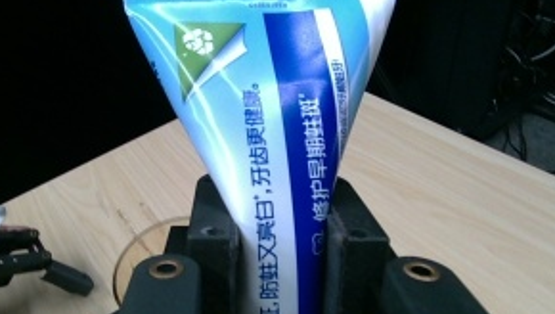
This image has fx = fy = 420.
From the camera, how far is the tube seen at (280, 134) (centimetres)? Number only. 8.1
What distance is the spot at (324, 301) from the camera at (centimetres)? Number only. 8.5
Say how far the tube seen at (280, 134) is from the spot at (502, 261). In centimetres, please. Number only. 32.5
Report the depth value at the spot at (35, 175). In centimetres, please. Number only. 68.7
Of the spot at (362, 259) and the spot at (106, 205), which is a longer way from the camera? spot at (106, 205)
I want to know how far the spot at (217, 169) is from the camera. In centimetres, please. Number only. 8.2
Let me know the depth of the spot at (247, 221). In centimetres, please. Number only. 8.1
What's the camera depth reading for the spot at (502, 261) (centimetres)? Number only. 34.2
